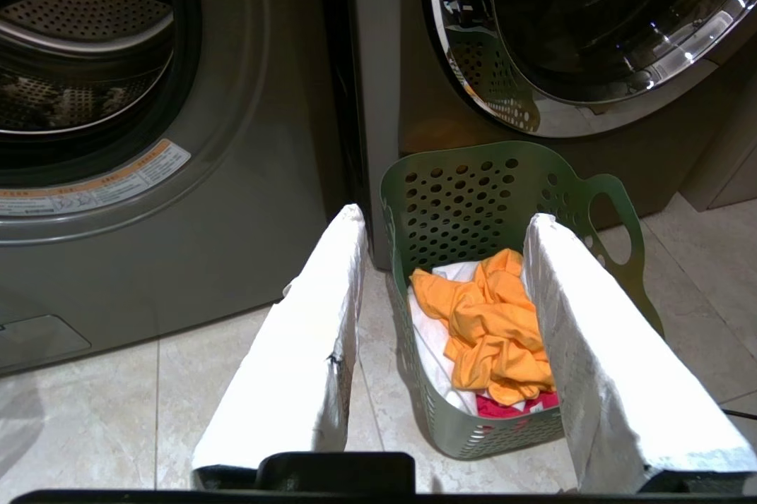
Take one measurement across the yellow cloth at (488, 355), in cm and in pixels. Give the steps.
Actual size ~ 18.5 cm
Edge pixels: (470, 282), (501, 404)
Size in pixels = sqrt((501 - 470)**2 + (404 - 282)**2) = 126 px
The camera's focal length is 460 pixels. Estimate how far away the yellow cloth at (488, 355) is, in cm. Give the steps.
Depth = focal length * actual size / size in pixels = 460 * 18.5 / 126 = 67.5 cm
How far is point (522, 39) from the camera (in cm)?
55.6
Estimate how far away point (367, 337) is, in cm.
80.5
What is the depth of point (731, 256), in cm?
92.6
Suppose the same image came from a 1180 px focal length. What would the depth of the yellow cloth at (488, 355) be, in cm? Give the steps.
Depth = focal length * actual size / size in pixels = 1180 * 18.5 / 126 = 173.3 cm
